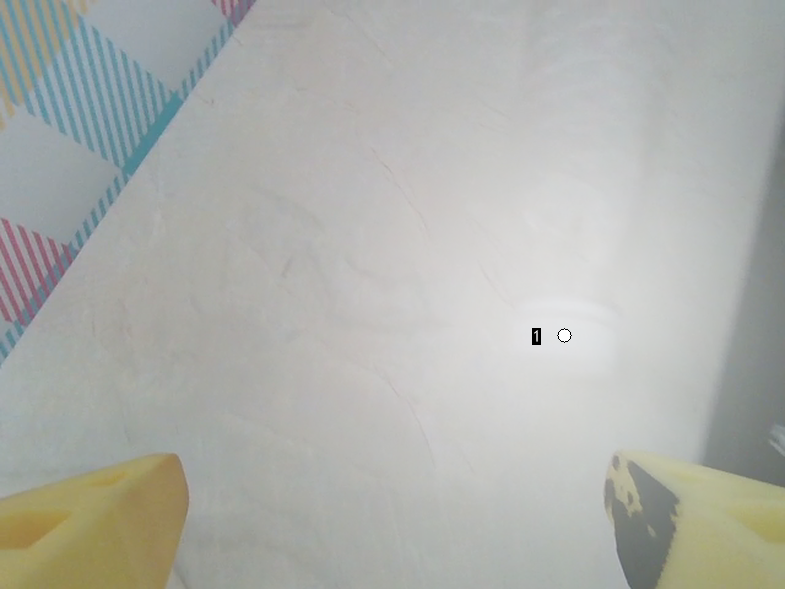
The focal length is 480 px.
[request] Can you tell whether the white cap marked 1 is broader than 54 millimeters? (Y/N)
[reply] N
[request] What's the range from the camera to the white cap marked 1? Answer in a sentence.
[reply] I'd say 142 millimeters.
